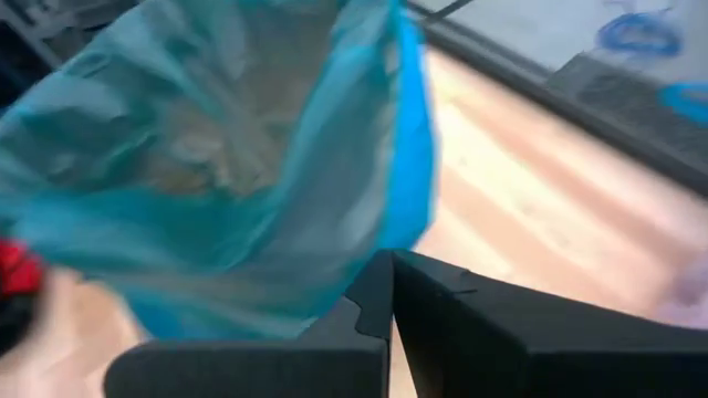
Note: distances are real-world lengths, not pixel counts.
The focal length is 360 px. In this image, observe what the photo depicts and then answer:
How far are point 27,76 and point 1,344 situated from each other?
2.32 meters

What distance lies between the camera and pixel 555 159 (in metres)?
0.40

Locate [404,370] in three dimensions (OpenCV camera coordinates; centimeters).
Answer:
(4.3, 15.0, 31.3)

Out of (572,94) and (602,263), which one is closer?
(602,263)

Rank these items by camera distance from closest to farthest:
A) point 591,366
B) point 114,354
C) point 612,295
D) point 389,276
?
point 591,366 → point 389,276 → point 612,295 → point 114,354

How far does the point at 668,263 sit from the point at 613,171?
107 mm

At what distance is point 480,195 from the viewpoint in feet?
1.29

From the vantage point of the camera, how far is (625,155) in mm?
388

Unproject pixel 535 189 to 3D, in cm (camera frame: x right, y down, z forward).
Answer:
(19.6, -1.3, 38.6)

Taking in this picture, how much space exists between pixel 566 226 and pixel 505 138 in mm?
129

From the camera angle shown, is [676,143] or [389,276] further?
[676,143]

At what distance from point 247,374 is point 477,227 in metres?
0.37

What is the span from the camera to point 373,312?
6.8cm

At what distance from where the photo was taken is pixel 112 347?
0.37m

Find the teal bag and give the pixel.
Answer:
(221, 166)

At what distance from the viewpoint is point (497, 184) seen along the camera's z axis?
1.307ft

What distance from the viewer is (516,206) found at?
1.245ft

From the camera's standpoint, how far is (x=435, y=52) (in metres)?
0.54
